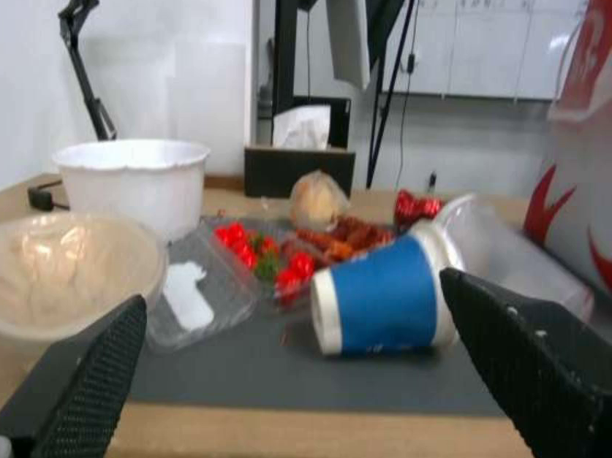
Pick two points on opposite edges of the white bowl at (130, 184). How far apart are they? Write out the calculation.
True span ≈ 18.4 cm
Edges: (62, 175), (202, 195)
Span in pixels = √((202 − 62)² + (195 − 175)²) = 141 px
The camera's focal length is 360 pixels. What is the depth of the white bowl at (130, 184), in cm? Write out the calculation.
Depth = focal length × true span ÷ span in pixels = 360 × 18.4 ÷ 141 = 47.0 cm
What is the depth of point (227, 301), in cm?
35.8
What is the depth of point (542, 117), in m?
2.74
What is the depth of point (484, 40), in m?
2.34
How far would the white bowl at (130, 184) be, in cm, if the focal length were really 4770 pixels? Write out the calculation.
Depth = focal length × true span ÷ span in pixels = 4770 × 18.4 ÷ 141 = 622.5 cm
